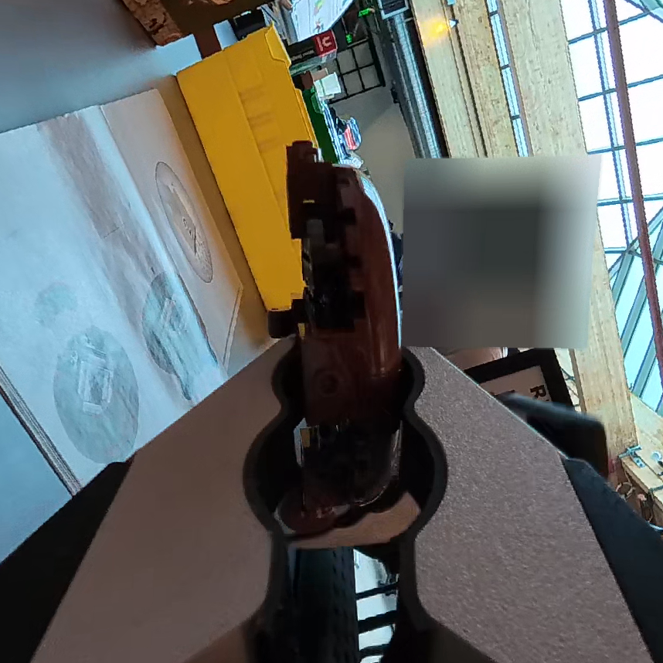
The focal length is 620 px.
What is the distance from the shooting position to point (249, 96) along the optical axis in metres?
0.612

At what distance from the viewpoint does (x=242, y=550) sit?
0.256 feet

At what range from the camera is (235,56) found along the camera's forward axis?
0.603m

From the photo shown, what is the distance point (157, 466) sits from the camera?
0.308 feet

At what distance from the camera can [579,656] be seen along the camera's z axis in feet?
0.205

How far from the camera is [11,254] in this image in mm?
224

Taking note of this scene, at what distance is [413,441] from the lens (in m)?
0.101

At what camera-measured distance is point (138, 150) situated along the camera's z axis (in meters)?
0.419

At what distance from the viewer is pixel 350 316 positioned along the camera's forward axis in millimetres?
121
